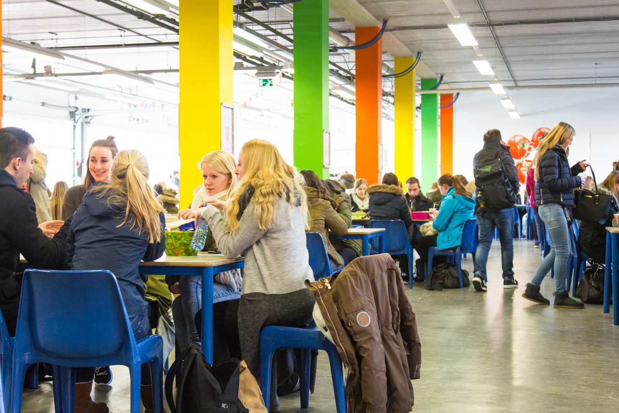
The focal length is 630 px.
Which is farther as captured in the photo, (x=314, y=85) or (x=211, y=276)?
(x=314, y=85)

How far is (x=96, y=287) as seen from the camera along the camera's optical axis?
7.34 feet

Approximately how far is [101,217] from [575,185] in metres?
4.10

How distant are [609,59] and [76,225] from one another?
14.3 meters

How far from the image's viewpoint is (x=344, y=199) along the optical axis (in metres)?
5.22

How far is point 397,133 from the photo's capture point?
13.7m

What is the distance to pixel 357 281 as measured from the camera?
8.00 feet

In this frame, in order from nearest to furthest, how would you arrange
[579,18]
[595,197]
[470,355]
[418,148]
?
[470,355] < [595,197] < [579,18] < [418,148]

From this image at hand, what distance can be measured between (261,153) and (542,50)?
12.0 m

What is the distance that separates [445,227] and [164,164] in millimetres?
17954

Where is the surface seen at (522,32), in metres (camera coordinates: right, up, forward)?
(3.96, 3.24, 11.61)

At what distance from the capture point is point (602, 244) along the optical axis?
5.34 metres

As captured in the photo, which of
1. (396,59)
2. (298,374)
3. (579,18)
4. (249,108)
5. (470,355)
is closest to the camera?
(298,374)

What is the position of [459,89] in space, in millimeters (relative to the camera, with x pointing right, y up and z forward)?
(3562, 2785, 14906)

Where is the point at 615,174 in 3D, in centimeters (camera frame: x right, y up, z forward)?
(325, 34, 664)

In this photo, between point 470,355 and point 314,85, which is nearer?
point 470,355

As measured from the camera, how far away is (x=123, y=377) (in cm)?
363

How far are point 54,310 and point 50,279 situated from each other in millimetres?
122

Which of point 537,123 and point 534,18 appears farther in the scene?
point 537,123

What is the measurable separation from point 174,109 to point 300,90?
11.4 metres

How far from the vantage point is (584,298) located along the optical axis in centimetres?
558

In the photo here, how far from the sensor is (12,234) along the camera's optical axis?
265 cm

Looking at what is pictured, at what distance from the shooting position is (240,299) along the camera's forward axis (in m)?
2.77
